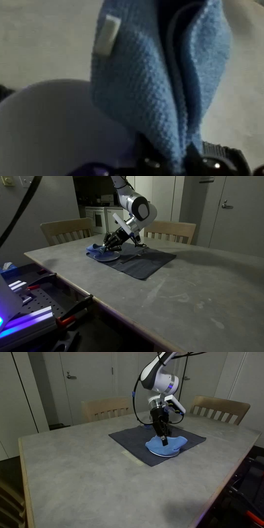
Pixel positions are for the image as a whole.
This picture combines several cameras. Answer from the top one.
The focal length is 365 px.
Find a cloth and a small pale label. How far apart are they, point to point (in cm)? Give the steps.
Cloth: at (145, 76), depth ≈ 13.1 cm
Small pale label: at (106, 35), depth ≈ 13.4 cm
Gap in the image plane ≈ 2.1 cm
Depth gap = 13.4 − 13.1 = 0.3 cm
Straight-line distance = √(gap in the image plane² + depth gap²) = √(2.1² + 0.3²) = 2.1 cm
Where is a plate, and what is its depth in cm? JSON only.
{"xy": [38, 141], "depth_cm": 16.9}
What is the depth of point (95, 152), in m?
0.181
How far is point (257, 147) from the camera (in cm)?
29.9
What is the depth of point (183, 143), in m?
0.140
